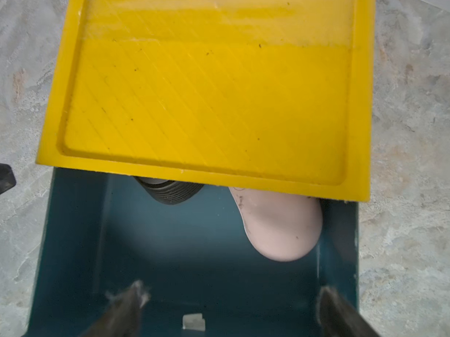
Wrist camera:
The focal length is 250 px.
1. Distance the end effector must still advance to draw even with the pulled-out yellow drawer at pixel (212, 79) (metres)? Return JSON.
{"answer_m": 0.089}
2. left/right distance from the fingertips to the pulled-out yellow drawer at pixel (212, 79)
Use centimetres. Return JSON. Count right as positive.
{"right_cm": -1.6}
